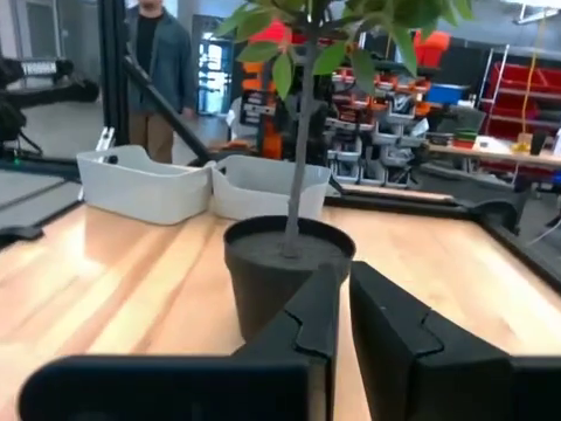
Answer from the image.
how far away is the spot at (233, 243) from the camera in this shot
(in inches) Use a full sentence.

The range from the camera to the spot at (233, 243) is 14.1in.

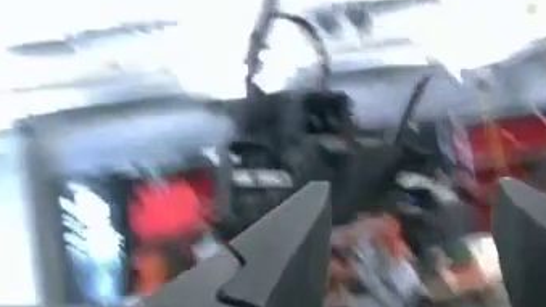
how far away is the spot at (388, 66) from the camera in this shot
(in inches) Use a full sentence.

The range from the camera to the spot at (388, 66) is 194.9in.

